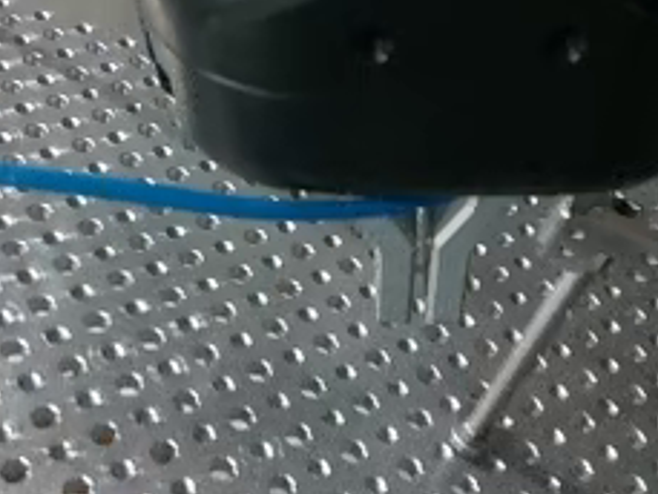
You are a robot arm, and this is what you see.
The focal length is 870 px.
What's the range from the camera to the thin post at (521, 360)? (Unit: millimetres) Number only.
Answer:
267
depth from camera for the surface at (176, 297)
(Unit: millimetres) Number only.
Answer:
328
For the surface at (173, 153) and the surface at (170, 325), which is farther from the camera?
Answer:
surface at (173, 153)
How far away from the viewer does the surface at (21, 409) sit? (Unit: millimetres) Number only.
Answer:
286
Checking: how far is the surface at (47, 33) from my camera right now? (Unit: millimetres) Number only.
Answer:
407
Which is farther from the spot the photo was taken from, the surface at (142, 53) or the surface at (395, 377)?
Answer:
surface at (142, 53)
